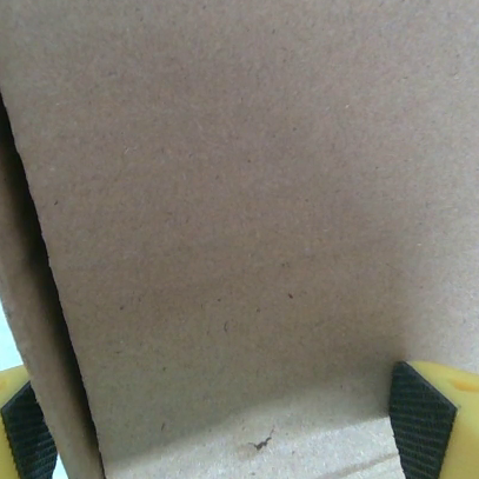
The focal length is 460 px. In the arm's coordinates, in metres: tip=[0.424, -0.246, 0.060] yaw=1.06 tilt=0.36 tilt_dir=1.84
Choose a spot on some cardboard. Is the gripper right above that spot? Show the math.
Cardboard: at (311, 151)
Spot straight below the gripper: (225, 387)
Gap right in the image ≈ 0.008 m
Gap up in the image ≈ 0.048 m
Image right, in the arm's axes = (cos(yaw), sin(yaw)) = (cos(1.06), sin(1.06)) = (0.489, 0.872)
Image up, in the arm's axes = (-sin(yaw), cos(yaw)) = (-0.872, 0.489)
Move = gap right × image right + gap up × image up = 0.008 × (0.489, 0.872) + 0.048 × (-0.872, 0.489) = (-0.038, 0.030) m
Target = tip + move = (0.424, -0.246) + (-0.038, 0.030) = (0.386, -0.216) m
Distance to move = √((-0.038)² + 0.030²) = 0.048 m
Lined up (within 0.02 m)? 0.048 ≥ 0.02, so no
